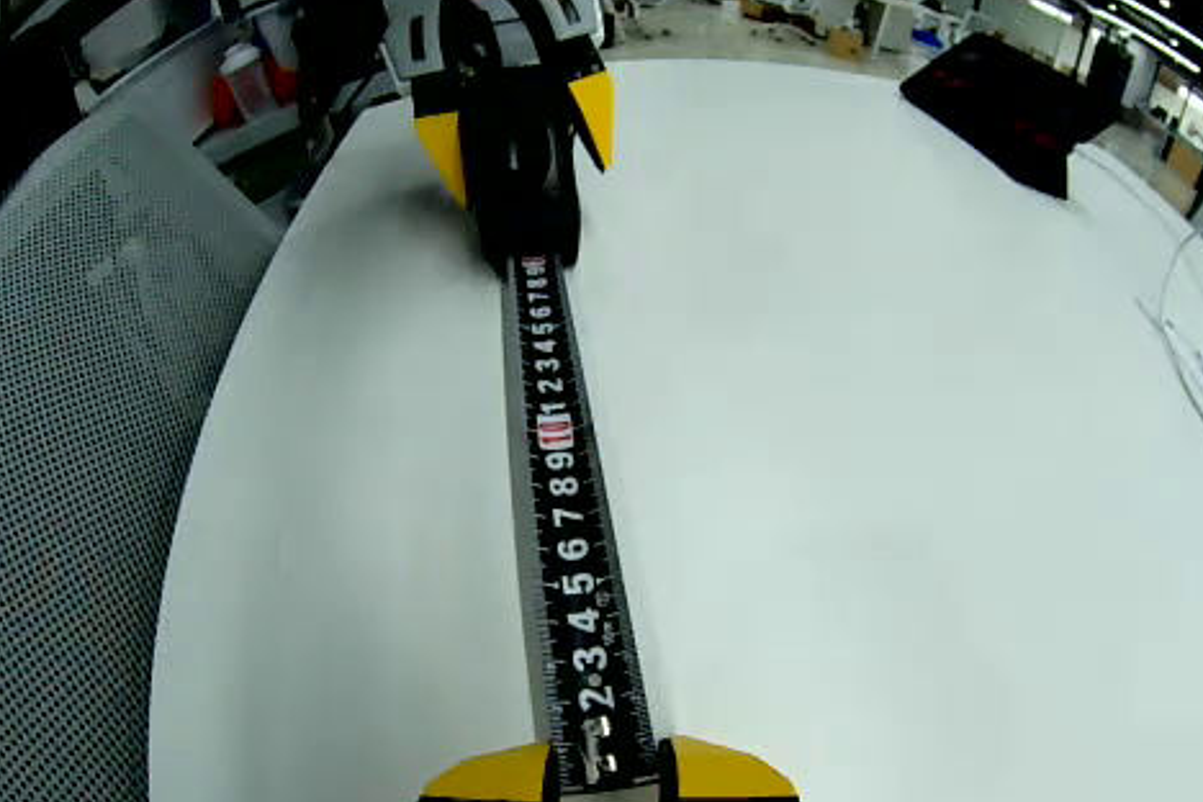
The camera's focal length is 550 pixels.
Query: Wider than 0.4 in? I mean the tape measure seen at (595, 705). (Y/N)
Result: Y.
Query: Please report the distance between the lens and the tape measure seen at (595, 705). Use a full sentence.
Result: The depth of the tape measure seen at (595, 705) is 121 mm.
